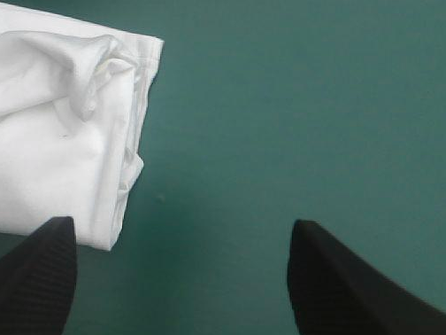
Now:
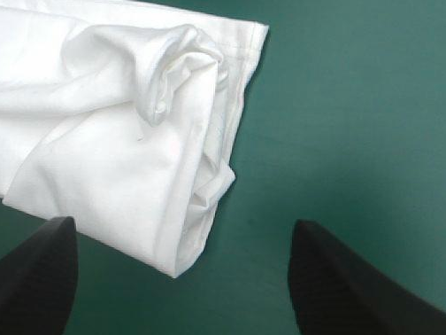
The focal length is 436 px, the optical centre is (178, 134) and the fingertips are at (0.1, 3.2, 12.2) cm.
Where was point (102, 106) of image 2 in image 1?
[22, 108]
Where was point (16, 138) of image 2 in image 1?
out of view
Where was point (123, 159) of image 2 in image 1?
[51, 154]
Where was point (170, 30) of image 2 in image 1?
[97, 39]
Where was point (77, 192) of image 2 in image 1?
[3, 190]
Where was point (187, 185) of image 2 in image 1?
[116, 171]
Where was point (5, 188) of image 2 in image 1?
out of view
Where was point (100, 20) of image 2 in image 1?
[6, 29]
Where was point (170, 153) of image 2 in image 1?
[95, 145]
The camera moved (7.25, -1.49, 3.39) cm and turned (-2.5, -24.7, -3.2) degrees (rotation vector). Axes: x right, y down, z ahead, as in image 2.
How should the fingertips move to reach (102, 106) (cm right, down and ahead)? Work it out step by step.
Same point in image 1: (22, 108)
Lens distortion: small
Without the rotation = (22, 108) rotated by (2.5, 24.7, 3.2) degrees = (218, 87)
Shift in x = 218 − 102 = 116 px
Pixels from centre = 218 − 178 = 40 px
Depth = (focal length × move right − pixels from centre × move ahead) / shift = (436 × 7.25 − 40 × 3.39) / 116 = (3161 − 135.6) / 116 = 3025.4 / 116 = 26.1 cm
Right of the camera = (x − centre x) × depth / focal length = (102 − 178) × 26.1 / 436 = -4.5 cm
Down from the camera = (y − centre y) × depth / focal length = (106 − 134) × 26.1 / 436 = -1.7 cm
From the fingertips = (right, down, depth) − fingertips = (-4.5, -1.7, 26.1) − (0.1, 3.2, 12.2) = (-4.6, -4.9, 13.9) cm
Between the fingers? no
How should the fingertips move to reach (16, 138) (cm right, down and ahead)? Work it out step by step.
Same point in image 1: out of view, so can't triangulate
Depth by eye ≈ 29.3 cm
Right of the camera = (x − centre x) × depth / focal length = (16 − 178) × 29.3 / 436 = -10.9 cm
Down from the camera = (y − centre y) × depth / focal length = (138 − 134) × 29.3 / 436 = 0.3 cm
From the fingertips = (right, down, depth) − fingertips = (-10.9, 0.3, 29.3) − (0.1, 3.2, 12.2) = (-11.0, -2.9, 17.1) cm
Between the fingers? no
